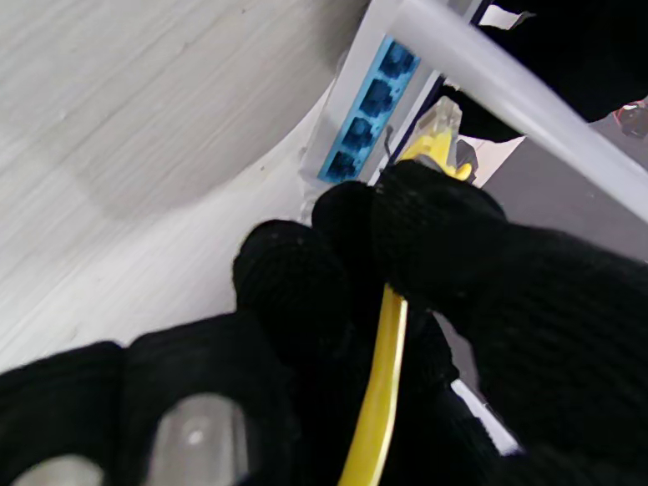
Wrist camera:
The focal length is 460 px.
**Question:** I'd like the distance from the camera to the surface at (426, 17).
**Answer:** About 10.5 centimeters

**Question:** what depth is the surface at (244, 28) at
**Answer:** About 17.4 centimeters

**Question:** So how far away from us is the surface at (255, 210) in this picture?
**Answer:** About 28.9 centimeters

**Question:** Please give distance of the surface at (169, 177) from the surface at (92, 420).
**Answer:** About 14.1 centimeters

